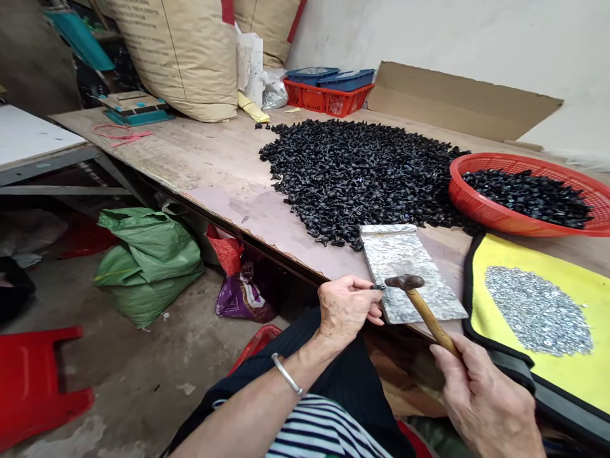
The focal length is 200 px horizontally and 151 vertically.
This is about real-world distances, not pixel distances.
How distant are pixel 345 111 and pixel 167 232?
35.30 inches

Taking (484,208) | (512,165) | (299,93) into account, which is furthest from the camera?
(299,93)

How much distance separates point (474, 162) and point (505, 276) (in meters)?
0.343

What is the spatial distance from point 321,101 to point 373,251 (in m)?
0.839

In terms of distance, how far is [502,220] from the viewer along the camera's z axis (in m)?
0.371

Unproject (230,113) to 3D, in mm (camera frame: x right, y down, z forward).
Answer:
(-279, -569, 732)

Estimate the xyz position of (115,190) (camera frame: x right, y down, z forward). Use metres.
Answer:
(-0.681, -0.181, 0.693)

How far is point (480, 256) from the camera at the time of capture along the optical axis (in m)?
0.376

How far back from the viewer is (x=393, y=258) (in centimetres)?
35.1

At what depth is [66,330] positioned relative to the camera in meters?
0.842

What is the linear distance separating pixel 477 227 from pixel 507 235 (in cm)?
6.0

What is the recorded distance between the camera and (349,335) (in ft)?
0.766

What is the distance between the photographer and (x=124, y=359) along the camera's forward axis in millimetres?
817

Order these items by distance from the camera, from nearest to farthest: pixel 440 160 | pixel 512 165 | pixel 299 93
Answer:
1. pixel 512 165
2. pixel 440 160
3. pixel 299 93

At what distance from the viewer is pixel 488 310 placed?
11.45 inches

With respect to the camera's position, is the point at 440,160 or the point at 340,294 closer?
the point at 340,294

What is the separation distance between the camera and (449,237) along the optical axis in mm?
415

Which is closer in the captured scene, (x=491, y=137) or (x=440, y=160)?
(x=440, y=160)

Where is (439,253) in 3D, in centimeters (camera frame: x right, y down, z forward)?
(25.1, 6.2, 38.6)

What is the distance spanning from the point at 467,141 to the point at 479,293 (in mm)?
785

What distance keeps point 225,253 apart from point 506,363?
0.559 meters

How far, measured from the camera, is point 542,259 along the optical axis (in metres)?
0.388

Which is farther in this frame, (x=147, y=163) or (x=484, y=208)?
(x=147, y=163)
